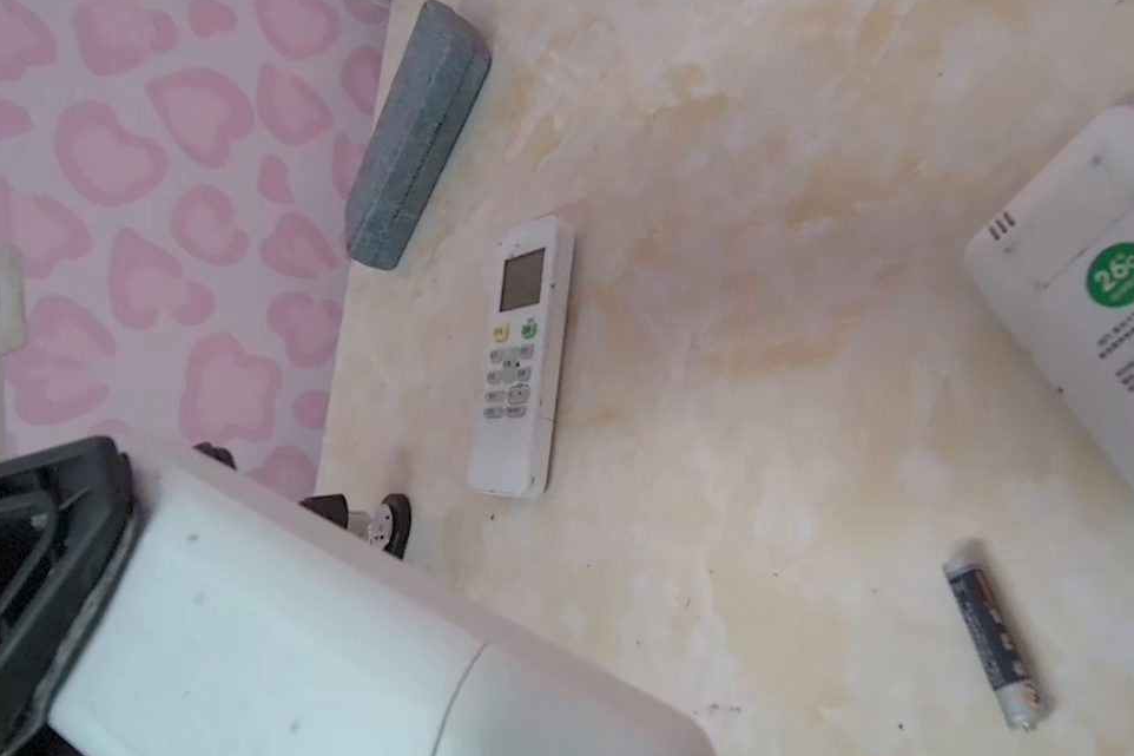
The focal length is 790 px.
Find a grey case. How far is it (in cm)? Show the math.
Pixel: (441, 66)
Opposite edges: (361, 262), (463, 19)
Span in the image = √((463 - 361)² + (262 - 19)²) = 264 px
Physical span ≈ 16.4 cm
Distance from the camera = focal length · physical span / span in the image = 790 · 16.4 / 264 = 49.1 cm
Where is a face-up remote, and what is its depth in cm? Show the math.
Pixel: (512, 444)
Opposite edges: (505, 496), (536, 221)
Span in the image = √((536 - 505)² + (496 - 221)²) = 277 px
Physical span ≈ 13.0 cm
Distance from the camera = focal length · physical span / span in the image = 790 · 13.0 / 277 = 37.1 cm
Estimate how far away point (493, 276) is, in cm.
45.7
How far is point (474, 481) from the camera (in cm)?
40.5
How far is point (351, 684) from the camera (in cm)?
11.5
